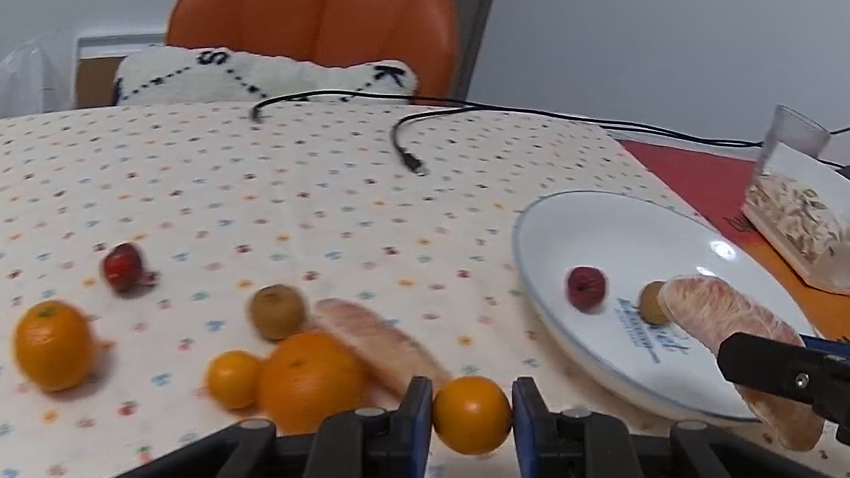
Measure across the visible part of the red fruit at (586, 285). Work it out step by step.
Actual span ≈ 2.6 cm
Opposite edges: (586, 267), (586, 311)
Span in the image = 311 - 267 = 44 px
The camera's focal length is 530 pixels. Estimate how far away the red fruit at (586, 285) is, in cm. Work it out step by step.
Distance from the camera = focal length × actual span / span in the image = 530 × 2.6 / 44 = 31.3 cm
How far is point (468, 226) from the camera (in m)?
0.365
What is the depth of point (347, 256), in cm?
30.2
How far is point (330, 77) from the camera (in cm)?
74.1
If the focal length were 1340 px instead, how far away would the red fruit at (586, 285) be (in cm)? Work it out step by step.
Distance from the camera = focal length × actual span / span in the image = 1340 × 2.6 / 44 = 79.2 cm
